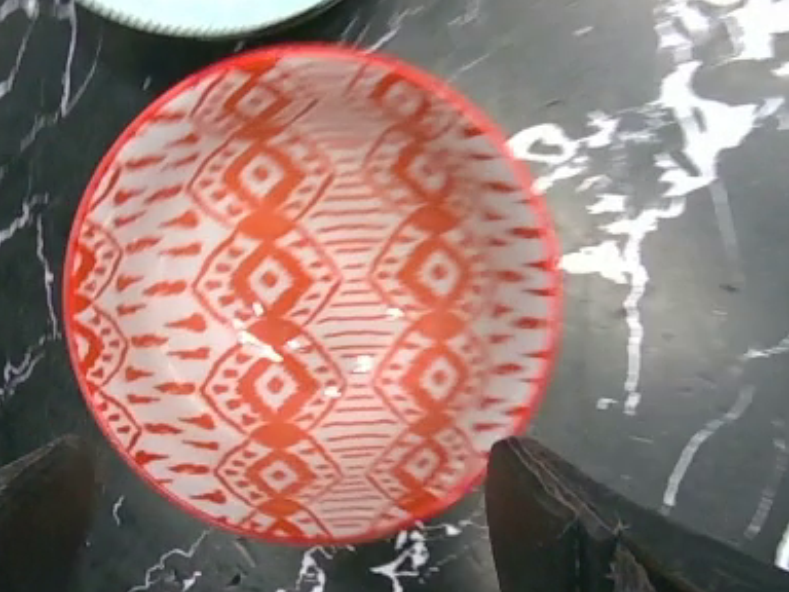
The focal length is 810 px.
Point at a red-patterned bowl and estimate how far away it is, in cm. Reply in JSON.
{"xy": [313, 286], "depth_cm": 23.1}
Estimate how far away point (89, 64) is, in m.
0.240
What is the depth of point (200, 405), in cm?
22.3
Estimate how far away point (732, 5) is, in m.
0.230
